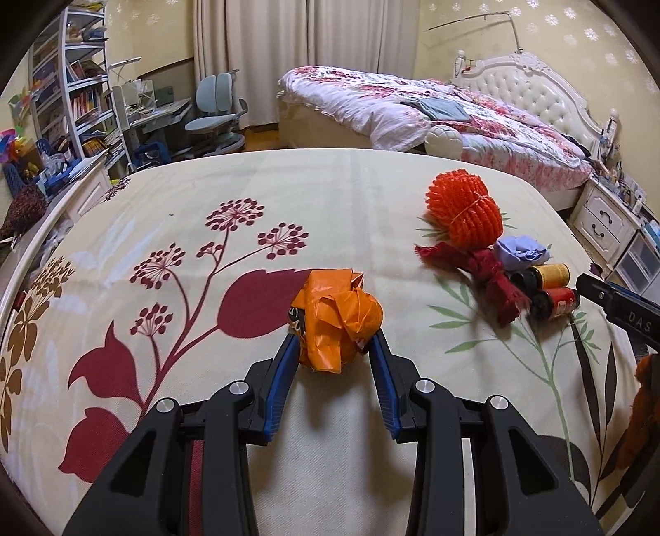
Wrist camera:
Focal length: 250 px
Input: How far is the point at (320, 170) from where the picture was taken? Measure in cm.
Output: 27.9
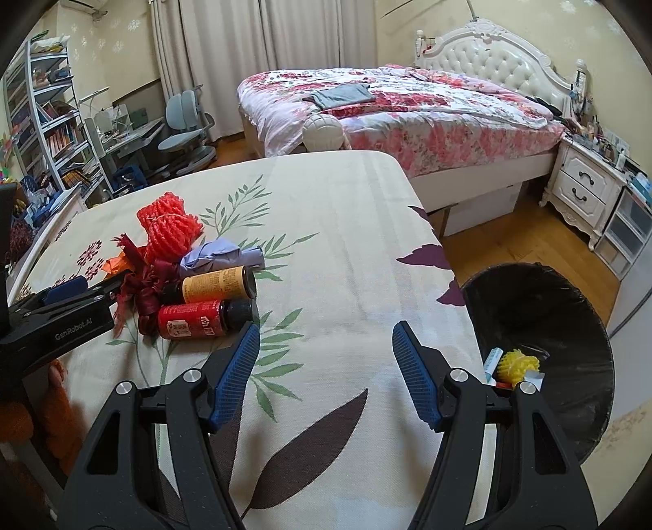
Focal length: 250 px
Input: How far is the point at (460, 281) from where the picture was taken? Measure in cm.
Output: 92.7
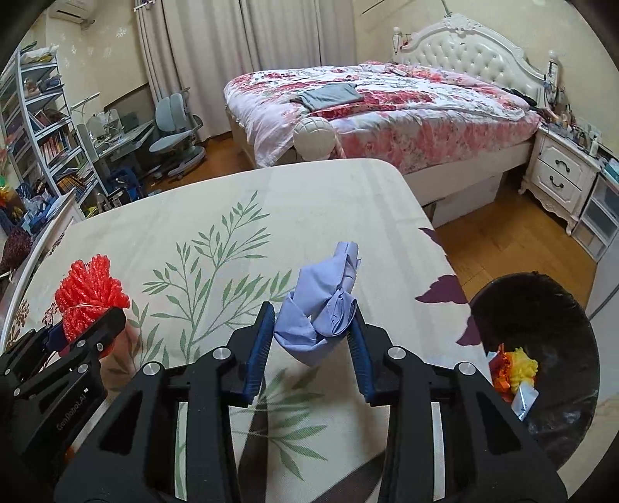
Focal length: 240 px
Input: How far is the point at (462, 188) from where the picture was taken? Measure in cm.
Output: 87.8
